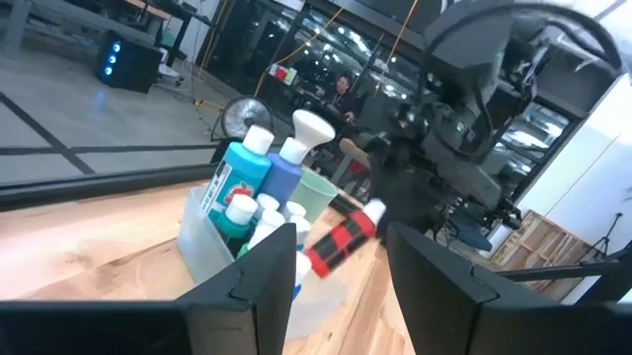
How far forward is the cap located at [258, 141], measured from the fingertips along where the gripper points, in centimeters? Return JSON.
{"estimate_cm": 23.3}

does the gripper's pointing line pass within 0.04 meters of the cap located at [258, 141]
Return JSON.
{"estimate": false}

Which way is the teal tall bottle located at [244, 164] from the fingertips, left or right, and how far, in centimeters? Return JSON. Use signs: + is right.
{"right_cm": -8.6}

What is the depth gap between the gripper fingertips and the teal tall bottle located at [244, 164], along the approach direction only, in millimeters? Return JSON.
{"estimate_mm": 218}

